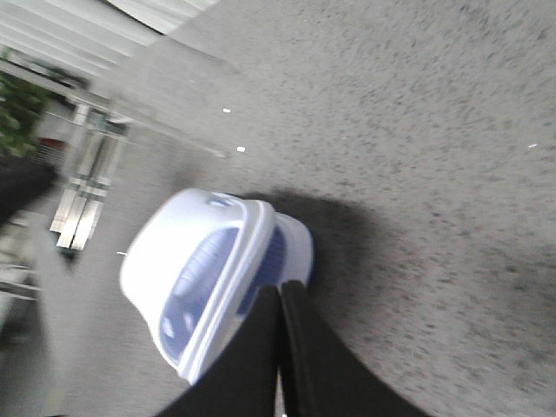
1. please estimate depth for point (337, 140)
12.1 in.
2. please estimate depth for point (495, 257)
7.6 in.
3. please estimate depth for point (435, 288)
8.3 in.
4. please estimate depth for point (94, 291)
26.5 in.
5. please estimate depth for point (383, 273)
9.4 in.
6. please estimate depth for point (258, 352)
3.1 in.
